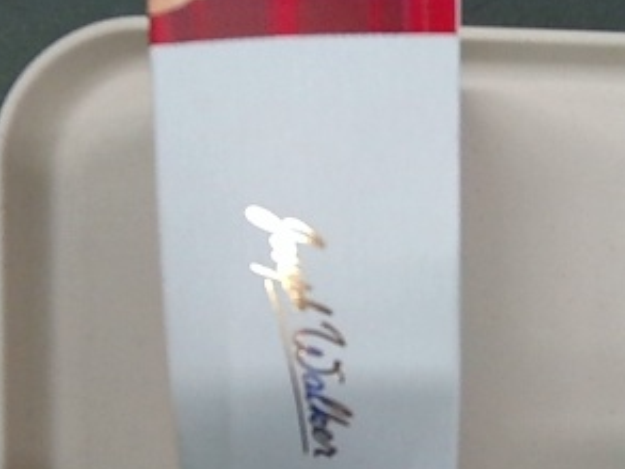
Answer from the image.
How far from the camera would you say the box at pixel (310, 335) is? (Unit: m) It's roughly 0.104m from the lens.
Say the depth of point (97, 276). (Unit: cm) 20.9cm or so.
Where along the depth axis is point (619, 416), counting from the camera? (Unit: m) Looks like 0.201m.
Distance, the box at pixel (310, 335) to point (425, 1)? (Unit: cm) Around 4.3cm.
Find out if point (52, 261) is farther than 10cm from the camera Yes.
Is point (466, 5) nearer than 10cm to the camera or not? No.
